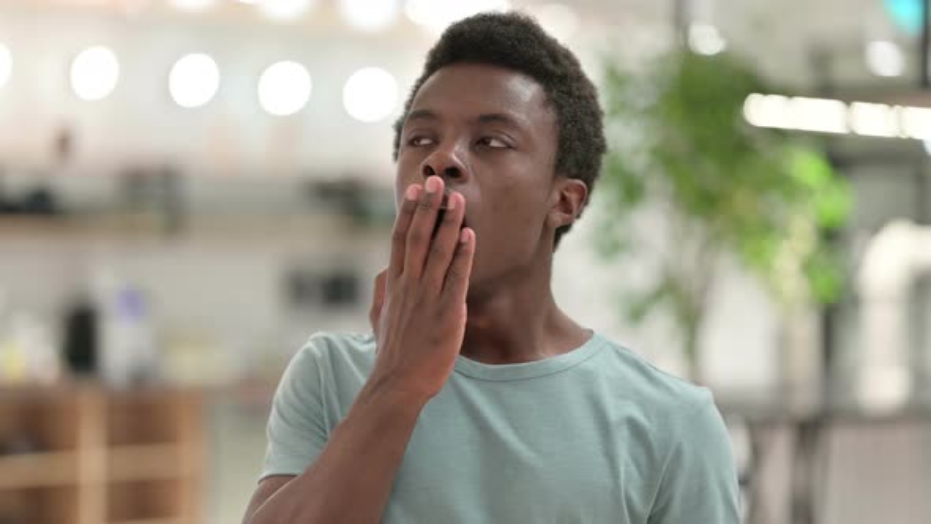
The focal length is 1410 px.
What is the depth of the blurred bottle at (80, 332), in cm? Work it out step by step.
Edges: (81, 297), (81, 378)
Actual size ≈ 33.1 cm
Size in pixels = 378 - 297 = 81 px
Depth = focal length × actual size / size in pixels = 1410 × 33.1 / 81 = 576.2 cm
